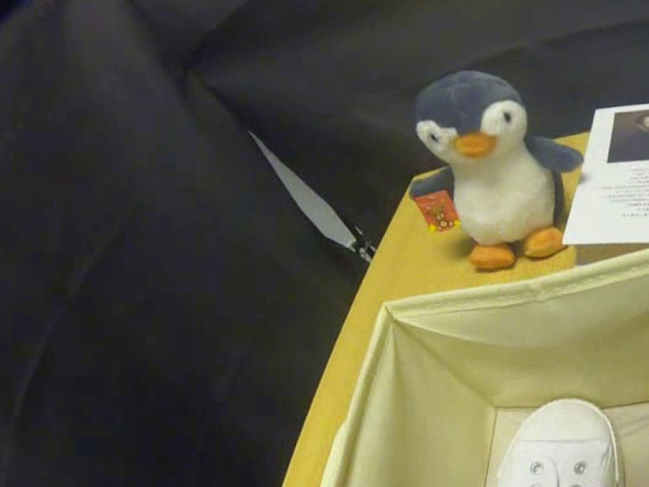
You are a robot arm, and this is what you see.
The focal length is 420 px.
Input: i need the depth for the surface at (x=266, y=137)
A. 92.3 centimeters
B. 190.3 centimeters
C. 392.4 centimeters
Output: A.
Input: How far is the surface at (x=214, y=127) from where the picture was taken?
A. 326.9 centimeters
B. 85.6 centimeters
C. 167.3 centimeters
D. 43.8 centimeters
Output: B.
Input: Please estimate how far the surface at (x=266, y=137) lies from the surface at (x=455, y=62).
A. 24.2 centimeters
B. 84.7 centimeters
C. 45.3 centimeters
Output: C.
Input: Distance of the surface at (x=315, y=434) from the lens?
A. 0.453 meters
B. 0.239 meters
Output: A.
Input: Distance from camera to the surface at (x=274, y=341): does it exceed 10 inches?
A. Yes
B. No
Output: A.
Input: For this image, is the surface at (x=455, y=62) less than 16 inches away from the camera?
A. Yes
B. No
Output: B.
